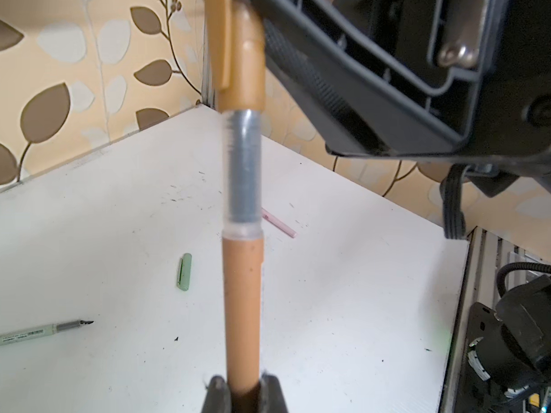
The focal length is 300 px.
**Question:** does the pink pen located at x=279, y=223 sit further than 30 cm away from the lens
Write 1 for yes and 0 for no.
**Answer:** 1

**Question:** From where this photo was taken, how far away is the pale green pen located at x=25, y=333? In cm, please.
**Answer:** About 31.8 cm from the camera.

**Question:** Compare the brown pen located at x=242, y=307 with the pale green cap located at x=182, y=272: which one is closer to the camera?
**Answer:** The brown pen, I think.

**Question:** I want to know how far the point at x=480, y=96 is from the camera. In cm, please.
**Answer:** 10.2 cm or so.

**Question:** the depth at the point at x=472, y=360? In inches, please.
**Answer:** About 16.3 in.

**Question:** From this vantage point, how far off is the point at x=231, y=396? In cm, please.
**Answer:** It's 8.2 cm away.

